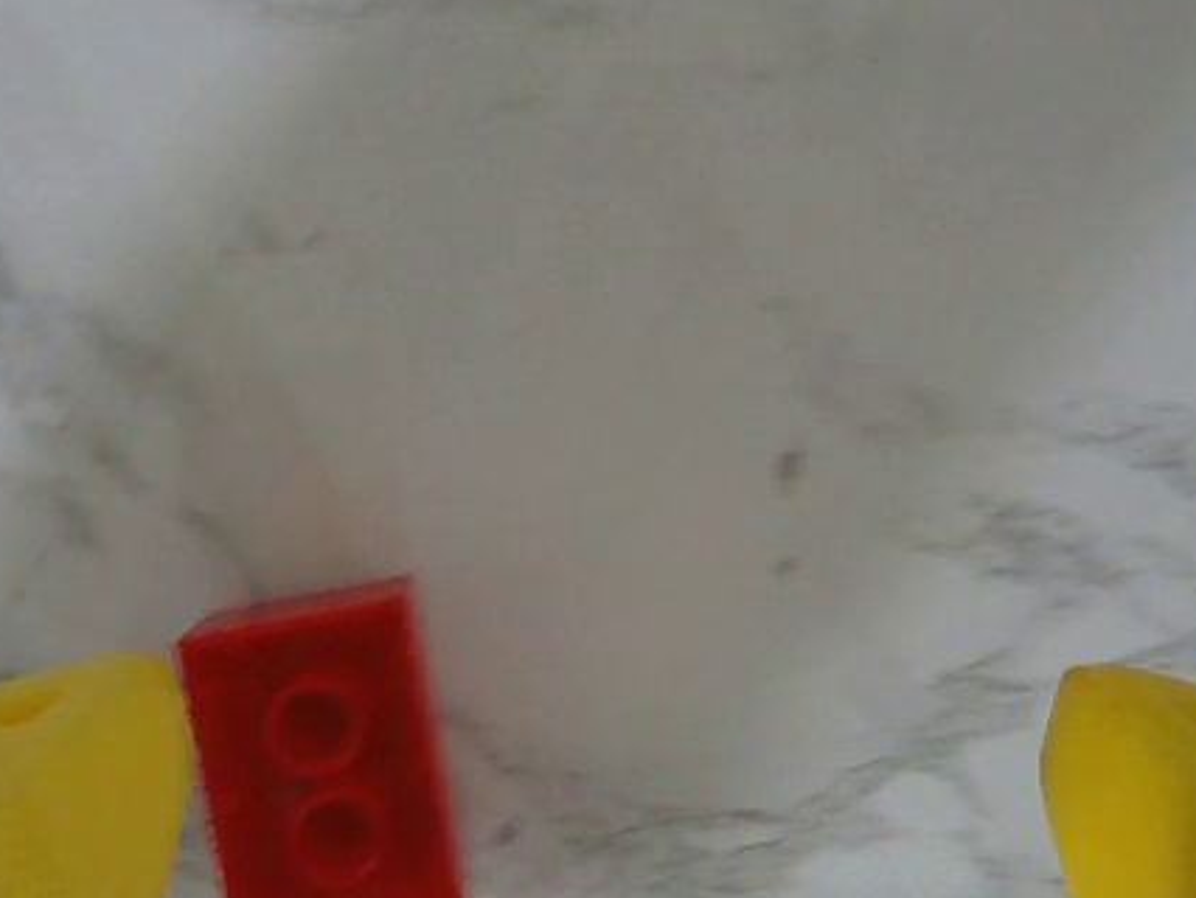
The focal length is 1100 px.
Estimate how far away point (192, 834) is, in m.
0.17
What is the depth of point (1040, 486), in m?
0.19
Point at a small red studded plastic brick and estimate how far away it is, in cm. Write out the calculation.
Position in the image: (321, 812)
Endpoints: (205, 801), (444, 753)
Size in pixels = sqrt((444 - 205)^2 + (801 - 753)^2) = 244 px
Actual size: about 3.3 cm
Depth = focal length * actual size / size in pixels = 1100 * 3.3 / 244 = 14.9 cm
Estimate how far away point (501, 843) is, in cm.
17.6
